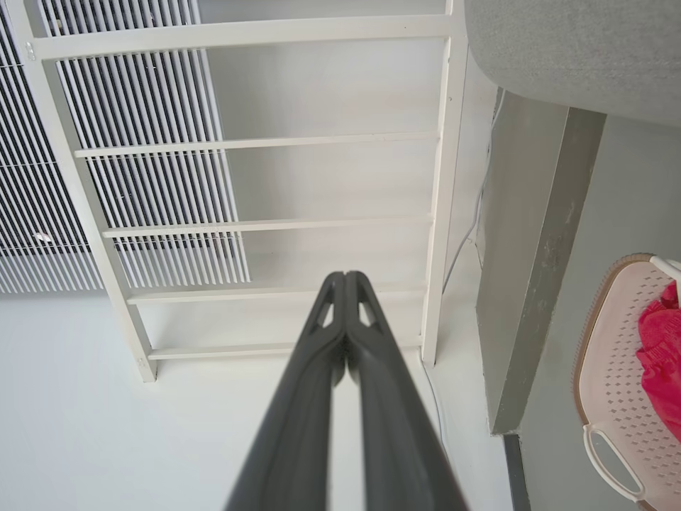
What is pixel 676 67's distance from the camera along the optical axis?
166 mm

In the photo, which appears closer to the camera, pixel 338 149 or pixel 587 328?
pixel 587 328

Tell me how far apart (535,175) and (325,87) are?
0.566 m

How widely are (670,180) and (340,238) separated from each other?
0.786 metres

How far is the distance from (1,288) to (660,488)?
168.5 centimetres

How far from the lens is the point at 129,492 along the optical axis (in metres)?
0.933

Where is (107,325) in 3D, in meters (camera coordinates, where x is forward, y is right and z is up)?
(1.083, -0.740, -0.223)

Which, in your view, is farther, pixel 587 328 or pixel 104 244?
pixel 104 244

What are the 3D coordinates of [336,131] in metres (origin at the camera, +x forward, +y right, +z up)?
(0.975, -0.009, 0.348)

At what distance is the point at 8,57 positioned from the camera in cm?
75.0

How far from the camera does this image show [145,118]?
75.1cm

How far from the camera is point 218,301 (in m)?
1.092

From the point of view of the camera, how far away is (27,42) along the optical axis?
25.53 inches

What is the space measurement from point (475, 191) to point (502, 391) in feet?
1.844

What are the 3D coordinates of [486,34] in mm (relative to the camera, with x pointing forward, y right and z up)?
(339, 145, 219)

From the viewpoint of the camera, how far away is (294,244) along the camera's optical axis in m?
1.121

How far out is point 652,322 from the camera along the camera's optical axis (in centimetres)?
43.6

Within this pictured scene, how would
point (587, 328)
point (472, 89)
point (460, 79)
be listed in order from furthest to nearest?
point (472, 89) → point (460, 79) → point (587, 328)

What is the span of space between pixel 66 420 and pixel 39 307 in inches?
14.90

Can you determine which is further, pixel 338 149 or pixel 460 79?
pixel 338 149

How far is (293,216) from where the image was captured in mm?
1087

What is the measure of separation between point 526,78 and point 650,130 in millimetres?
370

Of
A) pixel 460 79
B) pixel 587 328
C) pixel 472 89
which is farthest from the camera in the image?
pixel 472 89
